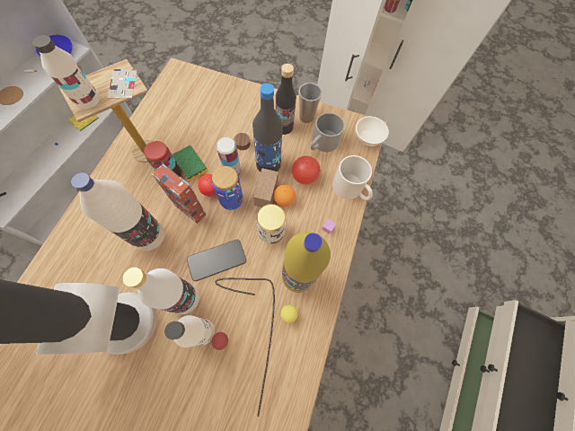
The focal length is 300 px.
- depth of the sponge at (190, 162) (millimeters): 875
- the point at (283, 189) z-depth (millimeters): 820
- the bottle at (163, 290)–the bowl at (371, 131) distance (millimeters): 779
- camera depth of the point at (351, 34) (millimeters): 1261
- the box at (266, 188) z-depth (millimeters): 818
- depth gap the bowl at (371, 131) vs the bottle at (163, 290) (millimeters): 425
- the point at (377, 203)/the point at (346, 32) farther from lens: point at (377, 203)
